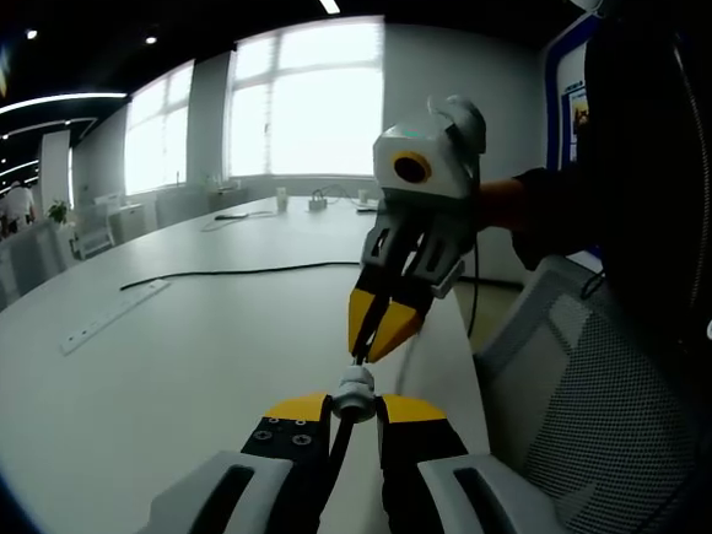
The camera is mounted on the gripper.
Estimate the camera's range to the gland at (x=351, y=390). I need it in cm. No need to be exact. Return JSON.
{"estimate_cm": 10}

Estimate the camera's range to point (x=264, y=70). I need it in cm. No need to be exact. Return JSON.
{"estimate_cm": 210}

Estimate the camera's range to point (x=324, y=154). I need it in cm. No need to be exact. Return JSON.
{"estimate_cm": 234}

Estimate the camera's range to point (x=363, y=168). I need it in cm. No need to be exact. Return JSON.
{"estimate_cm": 231}

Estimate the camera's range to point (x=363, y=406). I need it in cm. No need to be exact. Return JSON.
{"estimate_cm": 10}

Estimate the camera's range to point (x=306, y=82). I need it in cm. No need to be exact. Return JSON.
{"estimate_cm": 209}

